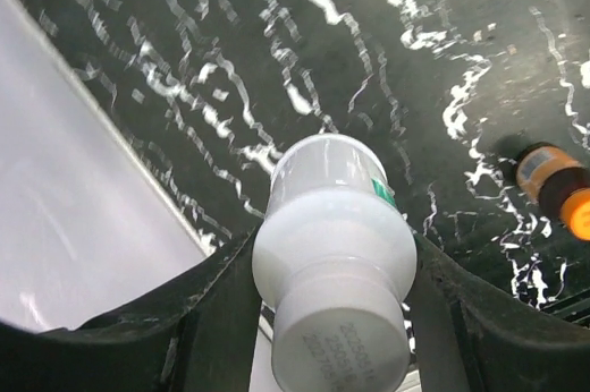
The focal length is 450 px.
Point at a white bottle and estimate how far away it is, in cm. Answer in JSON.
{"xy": [335, 254], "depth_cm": 10.7}
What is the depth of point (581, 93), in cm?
34.4
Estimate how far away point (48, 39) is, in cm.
35.2
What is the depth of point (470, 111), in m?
0.354
